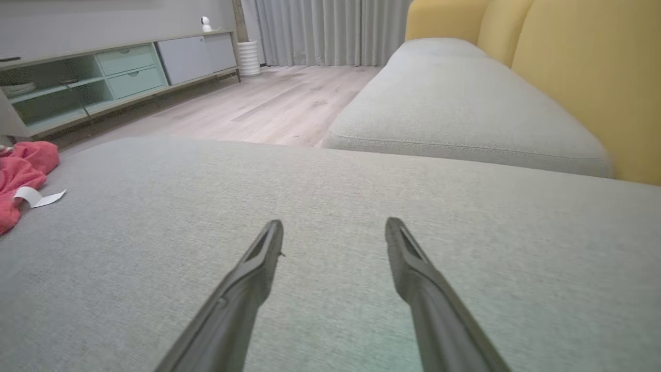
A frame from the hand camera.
Tell me the distance from the camera to point (310, 30). Tell me briefly.
=> Estimated at 3.25 m.
What depth would a depth sensor at the camera report for point (452, 343)? Tell me briefly.
=> 0.06 m or so.
Is it the case that point (159, 34) lies farther from the camera than point (296, 140)?
=> Yes.
Guess how far point (175, 124) is from the lens. Tell me briefly.
=> Depth: 1.70 m.
Depth estimate for point (171, 266), please. Tell me briefly.
=> Approximately 0.20 m.
